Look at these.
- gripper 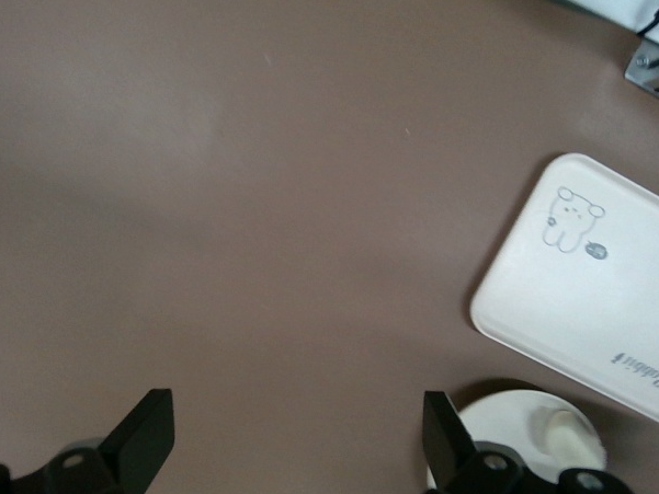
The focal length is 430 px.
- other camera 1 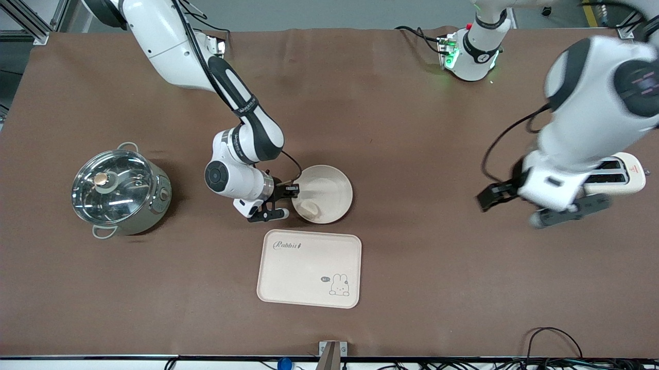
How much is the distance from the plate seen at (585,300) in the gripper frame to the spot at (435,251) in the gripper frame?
around 18.1 cm
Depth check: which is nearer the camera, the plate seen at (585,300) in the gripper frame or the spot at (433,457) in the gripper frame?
the spot at (433,457) in the gripper frame
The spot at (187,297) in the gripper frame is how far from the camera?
around 45.9 cm
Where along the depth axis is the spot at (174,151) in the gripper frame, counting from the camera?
around 44.0 cm
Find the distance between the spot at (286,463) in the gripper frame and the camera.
around 48.8 cm
